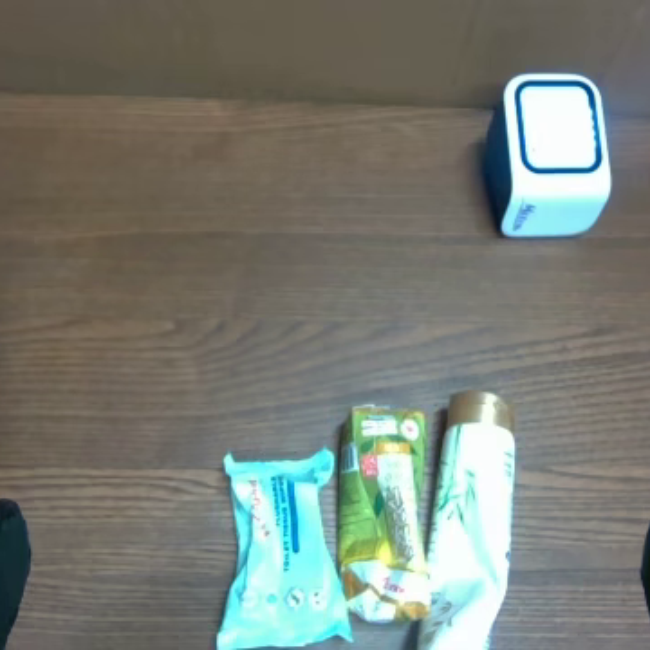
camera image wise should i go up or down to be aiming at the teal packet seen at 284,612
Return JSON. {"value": "down"}
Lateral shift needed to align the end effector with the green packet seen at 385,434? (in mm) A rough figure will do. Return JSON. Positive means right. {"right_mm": 40}
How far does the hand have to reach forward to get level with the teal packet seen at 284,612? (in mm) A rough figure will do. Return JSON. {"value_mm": 179}
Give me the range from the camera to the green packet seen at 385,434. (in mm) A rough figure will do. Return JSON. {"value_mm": 399}
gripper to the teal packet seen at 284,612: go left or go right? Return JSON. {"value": "left"}
